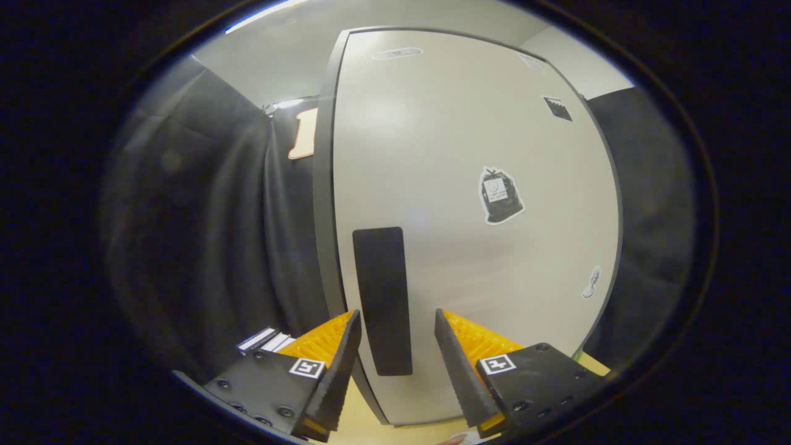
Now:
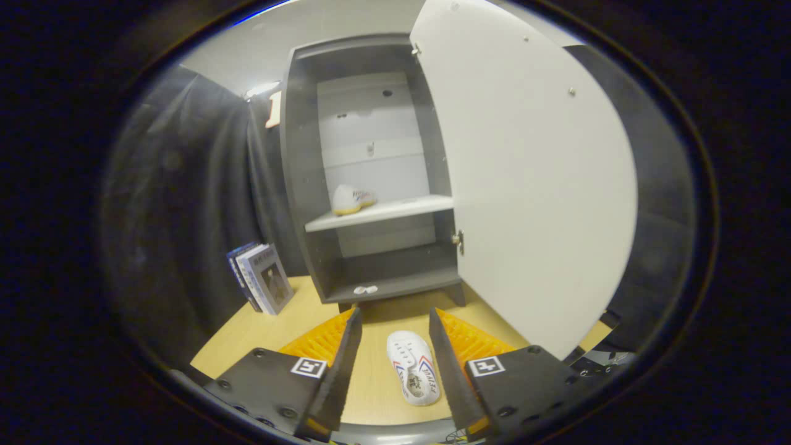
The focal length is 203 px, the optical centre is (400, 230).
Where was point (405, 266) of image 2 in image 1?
hidden
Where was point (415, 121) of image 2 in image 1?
hidden
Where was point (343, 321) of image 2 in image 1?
on the gripper
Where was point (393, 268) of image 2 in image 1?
hidden
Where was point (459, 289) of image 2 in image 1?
hidden
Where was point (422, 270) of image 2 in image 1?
hidden
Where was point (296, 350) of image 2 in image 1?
on the gripper
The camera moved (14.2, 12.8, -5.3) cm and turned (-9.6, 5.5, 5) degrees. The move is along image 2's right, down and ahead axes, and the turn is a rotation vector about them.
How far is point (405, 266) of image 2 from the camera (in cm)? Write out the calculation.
In image 1: hidden, so can't triangulate
Depth ≈ 54.0 cm
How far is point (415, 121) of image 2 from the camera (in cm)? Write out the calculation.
In image 1: hidden, so can't triangulate
Depth ≈ 62.0 cm
